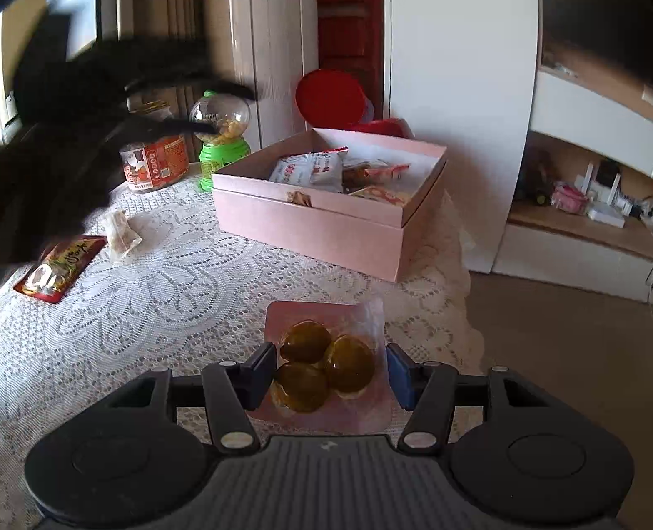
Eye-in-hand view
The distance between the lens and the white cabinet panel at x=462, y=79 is 70.1 cm.
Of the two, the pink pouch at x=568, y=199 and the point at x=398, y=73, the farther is the pink pouch at x=568, y=199.
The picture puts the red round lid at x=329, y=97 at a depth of 74.5 cm.
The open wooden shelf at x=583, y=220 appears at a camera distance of 90.0 cm.
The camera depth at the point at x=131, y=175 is 42.2 cm.
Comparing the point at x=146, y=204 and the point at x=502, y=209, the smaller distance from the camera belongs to the point at x=146, y=204.
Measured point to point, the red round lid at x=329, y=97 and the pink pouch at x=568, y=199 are 94.2 cm apart.
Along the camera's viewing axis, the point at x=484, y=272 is 105.6 cm out.
